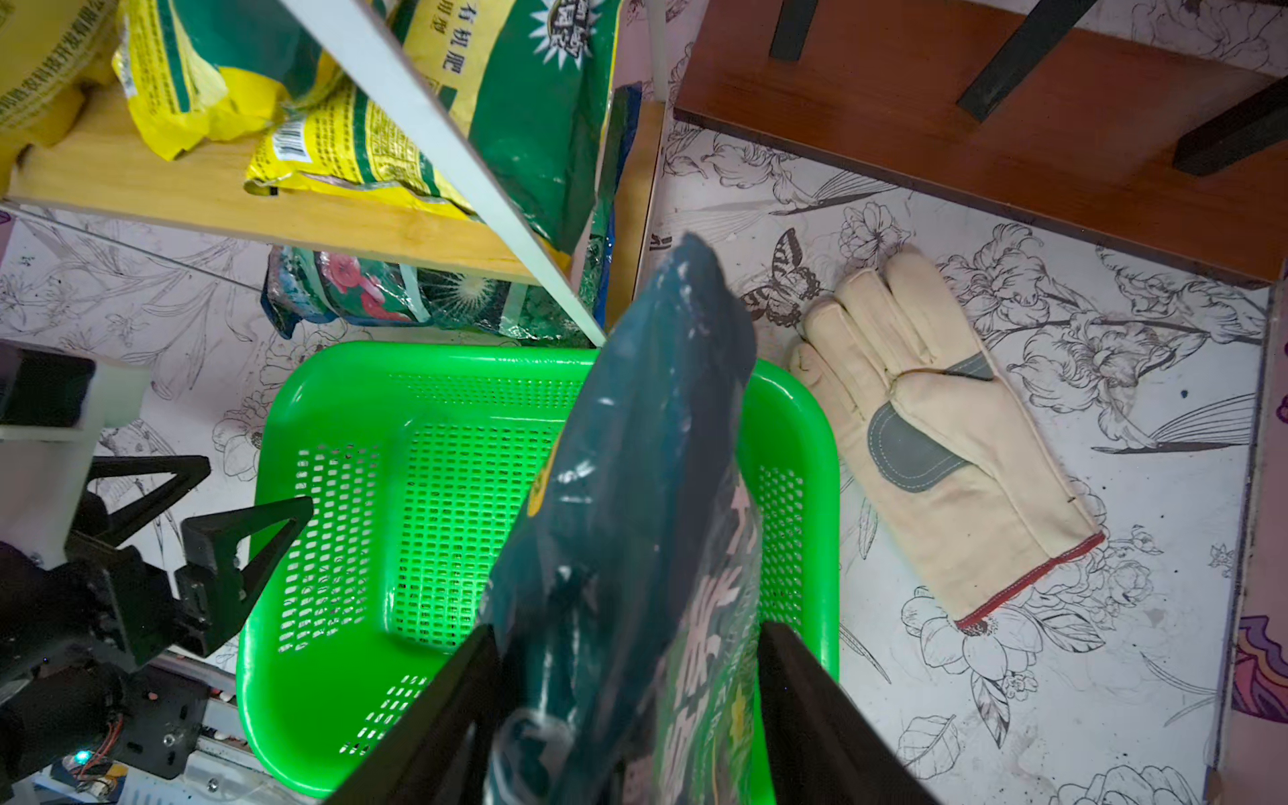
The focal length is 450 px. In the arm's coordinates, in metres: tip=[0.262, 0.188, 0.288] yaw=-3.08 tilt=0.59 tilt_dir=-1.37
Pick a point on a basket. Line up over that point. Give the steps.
Basket: at (314, 376)
Going straight down, the gripper lands at: (636, 653)
Offset right in the image ≈ -0.237 m
Offset up in the image ≈ 0.088 m
Image right, in the arm's axes = (cos(yaw), sin(yaw)) = (cos(-3.08), sin(-3.08)) = (-0.998, -0.062)
Image up, in the arm's axes = (-sin(yaw), cos(yaw)) = (0.062, -0.998)
Move = offset right × image right + offset up × image up = -0.237 × (-0.998, -0.062) + 0.088 × (0.062, -0.998) = (0.242, -0.073) m
Goal = tip + move = (0.262, 0.188) + (0.242, -0.073) = (0.504, 0.115) m
Length of the move = √(0.242² + (-0.073)²) = 0.253 m
Lined up before the move (within 0.02 m)? 0.253 ≥ 0.02, so no
